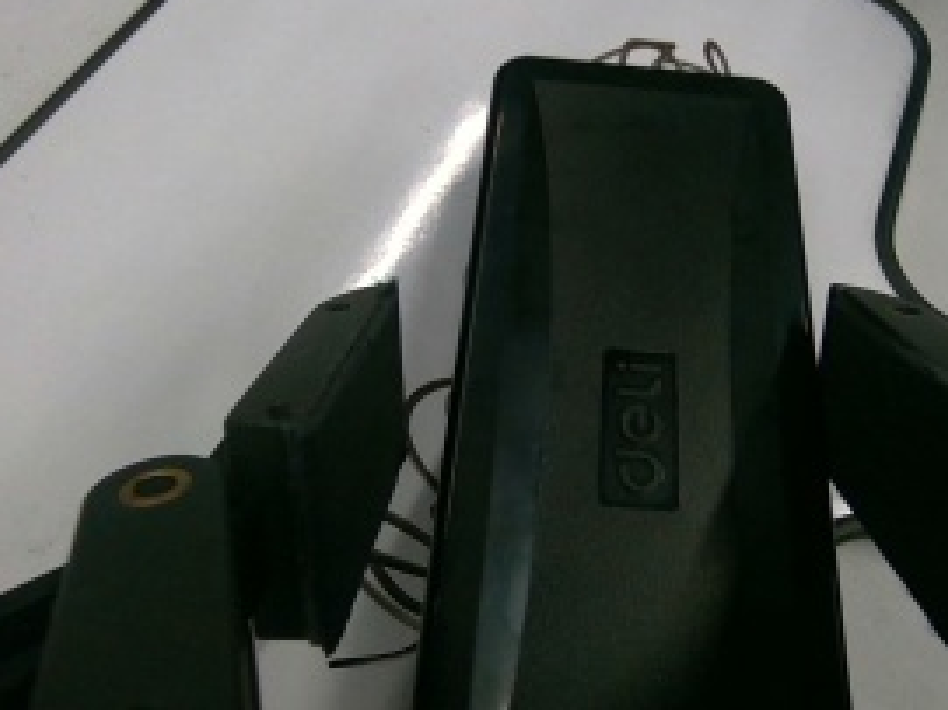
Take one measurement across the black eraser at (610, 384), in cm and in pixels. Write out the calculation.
Actual size: about 4.3 cm
Edge pixels: (456, 384), (813, 384)
Size in pixels = 813 - 456 = 357 px
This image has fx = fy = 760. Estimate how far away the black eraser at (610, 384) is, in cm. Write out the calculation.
Depth = focal length * actual size / size in pixels = 760 * 4.3 / 357 = 9.2 cm
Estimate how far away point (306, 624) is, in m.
0.06
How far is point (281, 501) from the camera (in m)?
0.06
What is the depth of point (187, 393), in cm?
12.7
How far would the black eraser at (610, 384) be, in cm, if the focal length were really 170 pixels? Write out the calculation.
Depth = focal length * actual size / size in pixels = 170 * 4.3 / 357 = 2.0 cm
